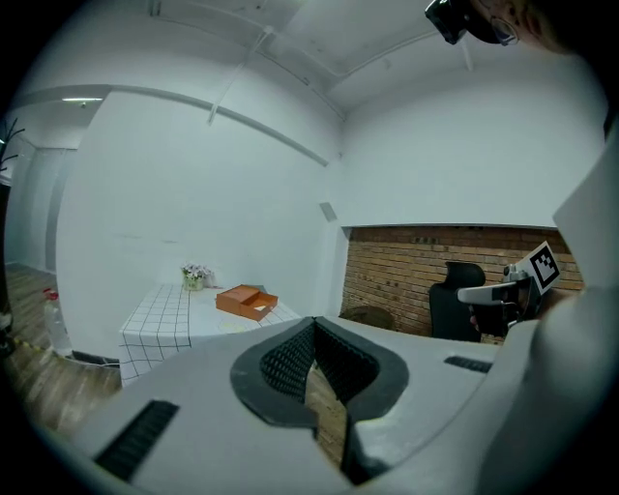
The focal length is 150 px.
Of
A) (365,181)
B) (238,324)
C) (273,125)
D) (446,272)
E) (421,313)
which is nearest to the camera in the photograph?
(238,324)

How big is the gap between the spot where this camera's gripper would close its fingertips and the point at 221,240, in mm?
1107

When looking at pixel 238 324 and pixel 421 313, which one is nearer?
pixel 238 324

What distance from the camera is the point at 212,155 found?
87.4 centimetres

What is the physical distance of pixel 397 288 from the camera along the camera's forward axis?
1176 mm

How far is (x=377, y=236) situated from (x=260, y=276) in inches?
46.45

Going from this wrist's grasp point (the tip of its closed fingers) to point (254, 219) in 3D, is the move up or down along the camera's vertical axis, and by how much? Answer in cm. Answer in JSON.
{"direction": "up", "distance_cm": 27.2}

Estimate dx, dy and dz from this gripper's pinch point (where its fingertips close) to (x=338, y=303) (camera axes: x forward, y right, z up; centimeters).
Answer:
(148.8, 30.2, -59.7)

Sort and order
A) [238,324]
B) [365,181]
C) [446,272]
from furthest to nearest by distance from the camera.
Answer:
[365,181]
[446,272]
[238,324]

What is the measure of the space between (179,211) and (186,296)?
1.869 feet

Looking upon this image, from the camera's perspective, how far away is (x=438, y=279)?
0.926m

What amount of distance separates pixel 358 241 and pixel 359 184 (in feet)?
2.041

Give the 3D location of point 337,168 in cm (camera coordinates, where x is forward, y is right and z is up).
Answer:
(156.0, 30.1, 90.3)

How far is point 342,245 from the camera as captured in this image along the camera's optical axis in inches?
63.77

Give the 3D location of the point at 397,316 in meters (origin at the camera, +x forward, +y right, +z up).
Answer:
(1.133, 0.775, -0.634)

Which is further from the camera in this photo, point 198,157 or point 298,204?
point 298,204

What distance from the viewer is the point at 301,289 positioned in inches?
57.95

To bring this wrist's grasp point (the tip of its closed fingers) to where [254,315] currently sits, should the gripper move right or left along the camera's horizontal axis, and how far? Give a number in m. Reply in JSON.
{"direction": "left", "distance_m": 0.272}

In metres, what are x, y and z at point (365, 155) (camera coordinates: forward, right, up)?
(1.426, 0.605, 1.026)

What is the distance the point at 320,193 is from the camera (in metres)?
1.587

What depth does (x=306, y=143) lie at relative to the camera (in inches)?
53.05

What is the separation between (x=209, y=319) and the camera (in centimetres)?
52.5

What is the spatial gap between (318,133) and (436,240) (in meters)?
1.634

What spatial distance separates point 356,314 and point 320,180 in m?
1.481

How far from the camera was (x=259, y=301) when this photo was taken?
2.793ft

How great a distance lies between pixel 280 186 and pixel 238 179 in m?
0.376
